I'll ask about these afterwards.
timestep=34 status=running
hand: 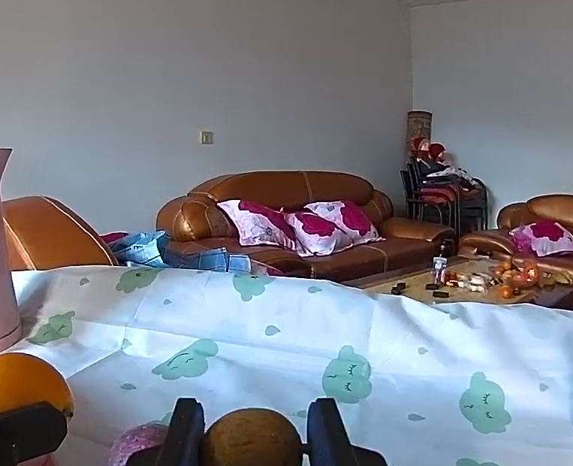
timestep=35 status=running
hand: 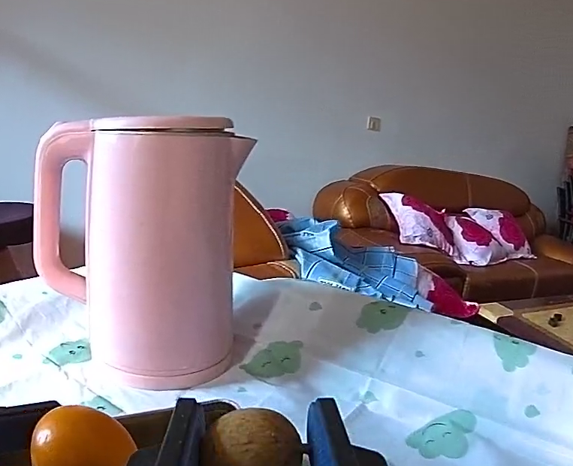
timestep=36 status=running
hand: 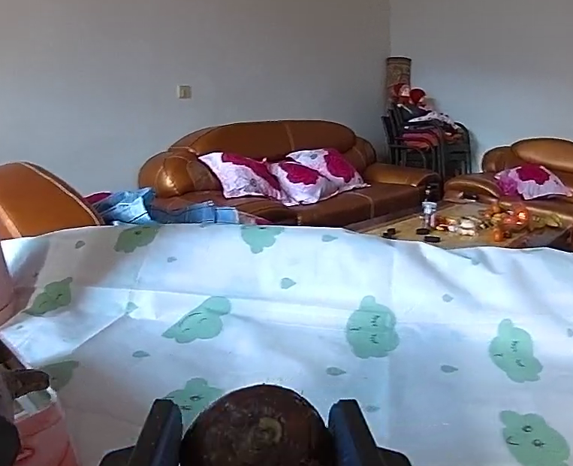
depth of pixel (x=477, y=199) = 3.20 m
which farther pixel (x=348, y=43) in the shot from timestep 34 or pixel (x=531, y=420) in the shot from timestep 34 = pixel (x=348, y=43) in the shot from timestep 34
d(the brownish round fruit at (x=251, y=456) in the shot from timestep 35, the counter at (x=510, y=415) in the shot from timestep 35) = 0.33 m
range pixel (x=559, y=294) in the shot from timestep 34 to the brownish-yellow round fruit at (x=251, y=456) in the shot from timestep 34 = 2.21 m
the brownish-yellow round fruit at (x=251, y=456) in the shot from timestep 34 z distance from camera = 0.10 m
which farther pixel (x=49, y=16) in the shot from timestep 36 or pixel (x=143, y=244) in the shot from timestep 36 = pixel (x=49, y=16) in the shot from timestep 36
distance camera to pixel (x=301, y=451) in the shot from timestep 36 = 0.10 m
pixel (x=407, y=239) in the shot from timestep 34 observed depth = 3.41 m
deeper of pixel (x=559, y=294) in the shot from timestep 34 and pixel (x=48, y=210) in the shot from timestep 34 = pixel (x=559, y=294) in the shot from timestep 34
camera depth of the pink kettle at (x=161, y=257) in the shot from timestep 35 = 0.36 m
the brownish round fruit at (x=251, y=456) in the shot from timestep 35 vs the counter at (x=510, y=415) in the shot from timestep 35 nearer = the brownish round fruit
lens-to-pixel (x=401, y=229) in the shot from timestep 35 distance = 2.45 m
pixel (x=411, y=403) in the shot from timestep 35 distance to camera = 0.37 m
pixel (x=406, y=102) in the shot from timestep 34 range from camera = 4.56 m
